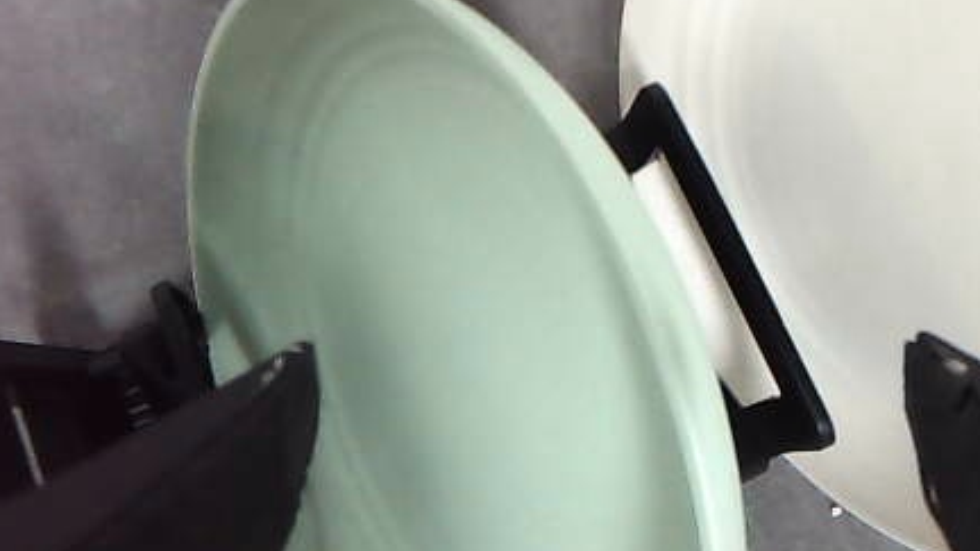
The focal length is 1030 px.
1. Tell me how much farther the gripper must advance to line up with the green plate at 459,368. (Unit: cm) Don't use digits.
Nine centimetres
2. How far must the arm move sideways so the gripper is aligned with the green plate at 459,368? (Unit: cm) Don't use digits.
Four centimetres left
